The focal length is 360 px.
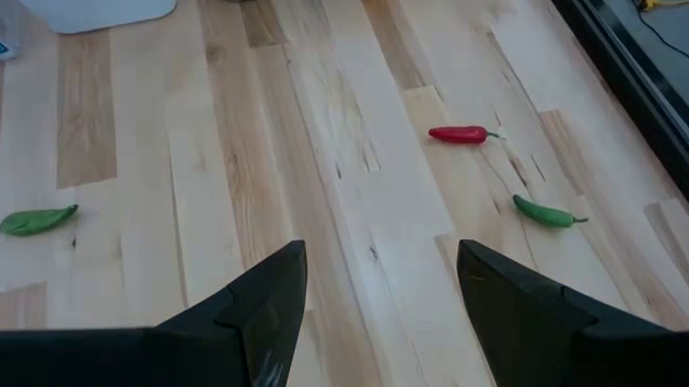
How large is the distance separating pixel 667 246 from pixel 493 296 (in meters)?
0.332

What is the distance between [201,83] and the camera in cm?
33.8

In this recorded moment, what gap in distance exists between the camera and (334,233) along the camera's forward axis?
0.289m

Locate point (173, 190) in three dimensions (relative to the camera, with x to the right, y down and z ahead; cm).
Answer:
(-14.2, -0.2, 29.4)

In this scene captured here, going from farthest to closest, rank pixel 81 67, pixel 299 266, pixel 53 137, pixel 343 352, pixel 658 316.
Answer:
pixel 81 67 → pixel 53 137 → pixel 658 316 → pixel 343 352 → pixel 299 266

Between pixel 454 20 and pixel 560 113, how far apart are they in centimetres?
15.3

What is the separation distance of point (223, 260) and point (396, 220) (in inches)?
5.59

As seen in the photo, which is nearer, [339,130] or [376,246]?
[376,246]

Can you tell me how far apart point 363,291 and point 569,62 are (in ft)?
1.096

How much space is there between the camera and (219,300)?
0.067 meters

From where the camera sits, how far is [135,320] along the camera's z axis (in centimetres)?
25.4

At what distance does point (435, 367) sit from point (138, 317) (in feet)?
0.717

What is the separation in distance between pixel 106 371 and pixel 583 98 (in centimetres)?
43.9

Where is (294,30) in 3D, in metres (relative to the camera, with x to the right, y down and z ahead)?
(-0.052, -0.172, 0.372)

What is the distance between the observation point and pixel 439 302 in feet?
0.892

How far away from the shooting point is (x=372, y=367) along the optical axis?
0.823 feet

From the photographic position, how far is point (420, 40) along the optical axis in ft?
1.237

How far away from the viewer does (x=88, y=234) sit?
0.904ft

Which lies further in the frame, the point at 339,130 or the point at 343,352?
the point at 339,130

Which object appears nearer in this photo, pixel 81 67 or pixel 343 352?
pixel 343 352

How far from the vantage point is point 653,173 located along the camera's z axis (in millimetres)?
330

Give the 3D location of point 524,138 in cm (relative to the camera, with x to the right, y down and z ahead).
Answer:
(17.3, -5.3, 33.6)

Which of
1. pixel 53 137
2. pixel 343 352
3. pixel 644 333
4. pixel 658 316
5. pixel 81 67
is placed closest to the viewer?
pixel 644 333
